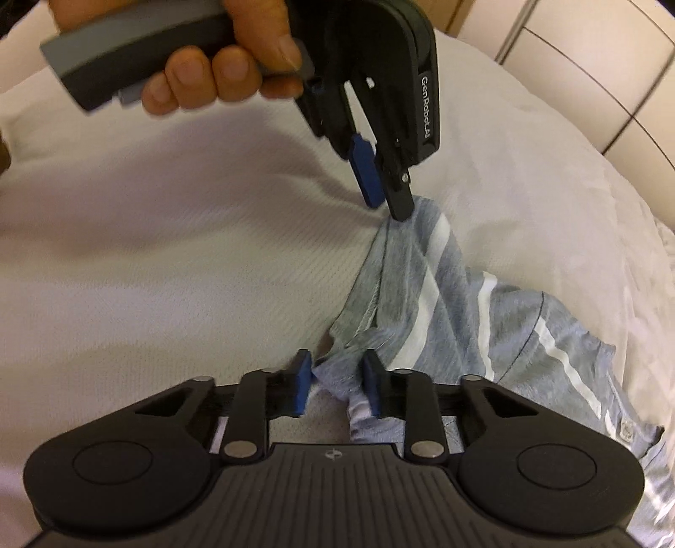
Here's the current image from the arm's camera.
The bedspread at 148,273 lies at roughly 14.7 centimeters from the camera.
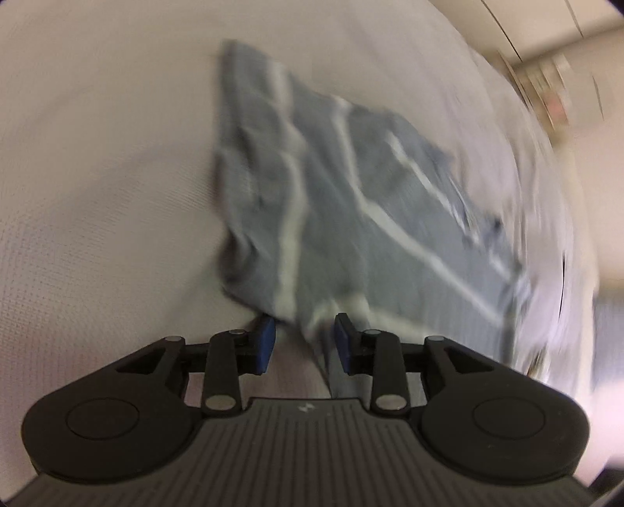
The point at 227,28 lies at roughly 15.4 centimeters from the camera.
